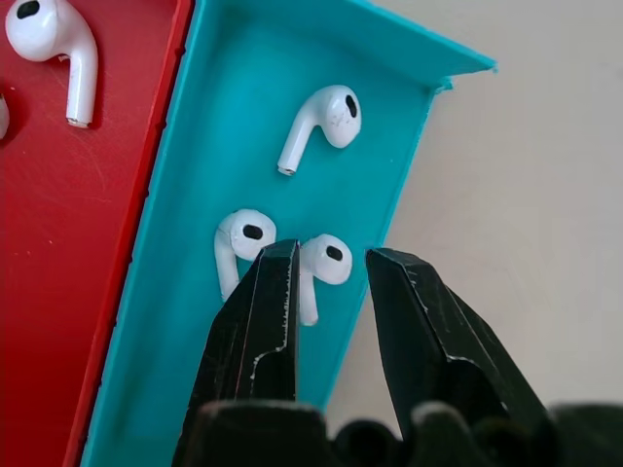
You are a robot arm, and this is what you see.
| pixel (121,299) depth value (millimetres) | 94 |
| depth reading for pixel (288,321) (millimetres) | 64 |
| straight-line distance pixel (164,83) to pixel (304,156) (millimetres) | 51 |
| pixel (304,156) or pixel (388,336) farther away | pixel (304,156) |
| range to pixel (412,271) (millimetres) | 76 |
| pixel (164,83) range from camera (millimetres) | 89 |
